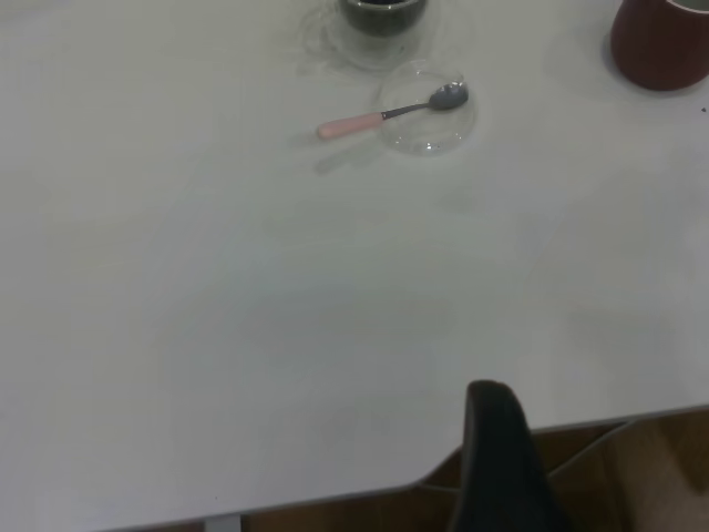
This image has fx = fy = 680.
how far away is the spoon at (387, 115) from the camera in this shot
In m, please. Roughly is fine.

about 0.57 meters

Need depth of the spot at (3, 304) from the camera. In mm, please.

about 505 millimeters

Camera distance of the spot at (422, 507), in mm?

about 1097 millimeters

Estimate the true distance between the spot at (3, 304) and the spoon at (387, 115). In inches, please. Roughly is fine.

about 13 inches

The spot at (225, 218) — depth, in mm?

about 533 millimeters

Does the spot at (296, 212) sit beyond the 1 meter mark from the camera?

no

